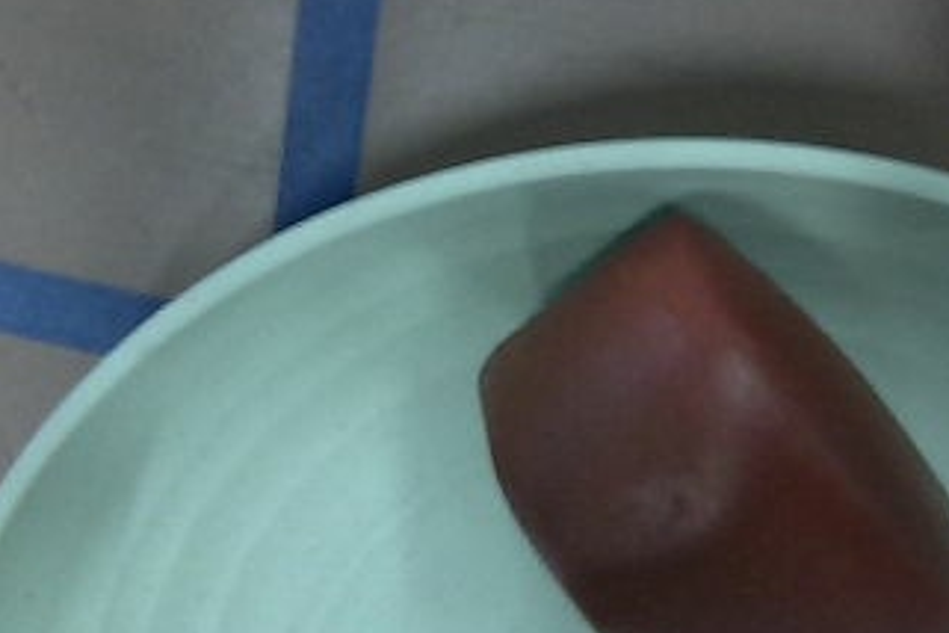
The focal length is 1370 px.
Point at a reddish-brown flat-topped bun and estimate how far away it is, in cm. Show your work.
Position in the image: (711, 480)
Edges: (584, 608), (870, 388)
Span in pixels = √((870 − 584)² + (608 − 388)²) = 361 px
Real span ≈ 3.9 cm
Depth = focal length × real span / span in pixels = 1370 × 3.9 / 361 = 14.8 cm
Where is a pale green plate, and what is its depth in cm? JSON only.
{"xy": [252, 557], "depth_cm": 18.5}
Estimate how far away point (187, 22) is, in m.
0.17
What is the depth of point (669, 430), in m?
0.14
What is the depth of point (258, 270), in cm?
15.0
